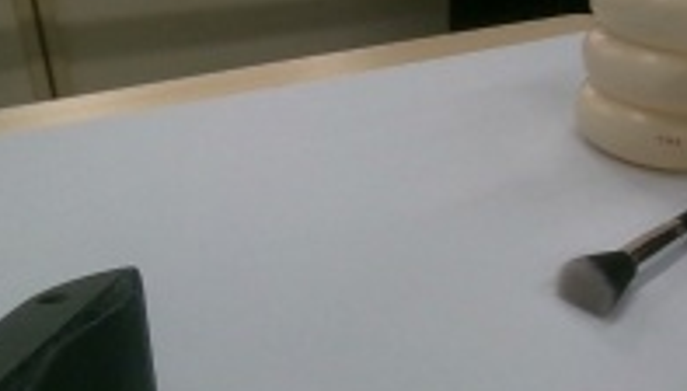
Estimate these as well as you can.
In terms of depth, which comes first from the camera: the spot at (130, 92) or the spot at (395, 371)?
the spot at (395, 371)
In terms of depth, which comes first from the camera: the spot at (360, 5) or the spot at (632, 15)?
the spot at (632, 15)
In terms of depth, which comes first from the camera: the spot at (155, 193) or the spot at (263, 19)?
the spot at (155, 193)
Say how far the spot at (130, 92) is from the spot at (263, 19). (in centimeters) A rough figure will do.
120 centimetres
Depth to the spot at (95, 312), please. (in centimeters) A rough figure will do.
8 centimetres
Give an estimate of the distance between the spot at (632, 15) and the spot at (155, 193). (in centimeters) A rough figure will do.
25 centimetres
